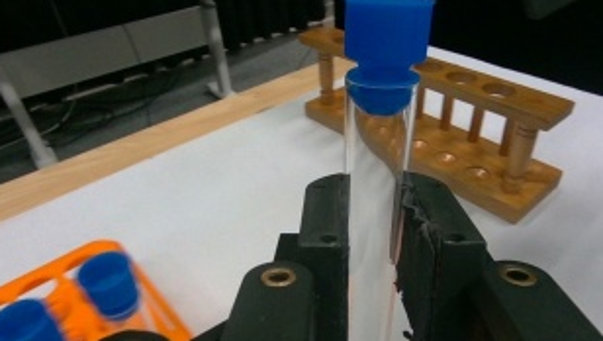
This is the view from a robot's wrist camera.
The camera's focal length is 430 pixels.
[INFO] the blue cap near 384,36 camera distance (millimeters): 65
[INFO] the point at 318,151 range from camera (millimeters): 395
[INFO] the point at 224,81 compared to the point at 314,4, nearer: point at 224,81
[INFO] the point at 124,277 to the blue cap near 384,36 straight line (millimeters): 111
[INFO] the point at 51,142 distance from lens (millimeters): 1708
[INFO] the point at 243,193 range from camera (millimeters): 354
